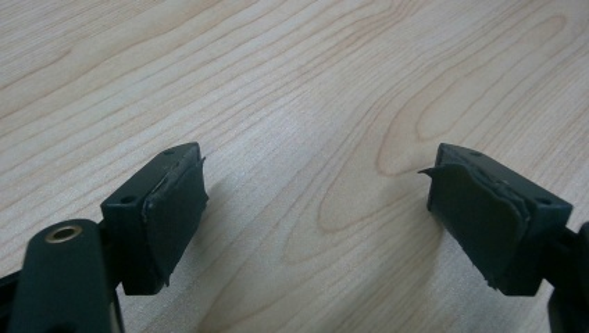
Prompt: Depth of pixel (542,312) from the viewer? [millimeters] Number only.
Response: 90

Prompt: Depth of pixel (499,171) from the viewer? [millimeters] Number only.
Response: 72

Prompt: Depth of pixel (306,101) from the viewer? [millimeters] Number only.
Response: 121

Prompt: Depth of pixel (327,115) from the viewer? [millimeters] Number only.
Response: 118

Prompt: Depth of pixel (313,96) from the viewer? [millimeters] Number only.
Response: 122

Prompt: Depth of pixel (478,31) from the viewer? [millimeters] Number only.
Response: 139

